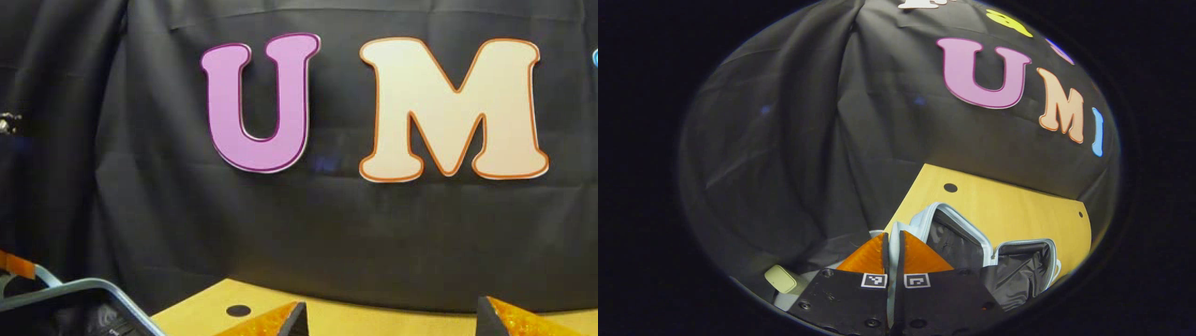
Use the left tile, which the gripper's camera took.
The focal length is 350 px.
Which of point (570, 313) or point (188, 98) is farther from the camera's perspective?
point (188, 98)

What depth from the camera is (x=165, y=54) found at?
862 millimetres

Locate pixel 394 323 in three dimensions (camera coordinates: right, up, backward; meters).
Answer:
(0.175, -0.366, -0.623)

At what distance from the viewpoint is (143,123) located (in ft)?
2.958

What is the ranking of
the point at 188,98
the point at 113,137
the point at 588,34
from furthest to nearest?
the point at 113,137
the point at 188,98
the point at 588,34

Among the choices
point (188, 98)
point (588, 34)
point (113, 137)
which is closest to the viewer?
point (588, 34)

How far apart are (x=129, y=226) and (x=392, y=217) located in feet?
2.587

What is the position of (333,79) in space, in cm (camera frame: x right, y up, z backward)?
(6.5, 20.6, -68.0)

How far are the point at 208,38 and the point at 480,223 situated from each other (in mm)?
795

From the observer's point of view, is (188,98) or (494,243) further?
(188,98)

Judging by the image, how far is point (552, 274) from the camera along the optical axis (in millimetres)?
533

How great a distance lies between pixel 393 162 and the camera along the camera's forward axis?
635 millimetres

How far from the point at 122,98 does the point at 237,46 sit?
447 mm

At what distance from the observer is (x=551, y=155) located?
52.7 cm

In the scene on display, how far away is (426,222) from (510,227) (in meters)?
0.168

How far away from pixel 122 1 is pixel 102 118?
438mm

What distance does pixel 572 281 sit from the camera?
0.517 meters

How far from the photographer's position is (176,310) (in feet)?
2.274

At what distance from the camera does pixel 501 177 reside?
564 millimetres

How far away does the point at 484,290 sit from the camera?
59.3 centimetres

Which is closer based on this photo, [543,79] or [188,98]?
[543,79]

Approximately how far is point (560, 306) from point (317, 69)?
0.794 metres

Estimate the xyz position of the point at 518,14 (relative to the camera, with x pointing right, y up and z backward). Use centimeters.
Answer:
(43.4, 36.9, -53.9)
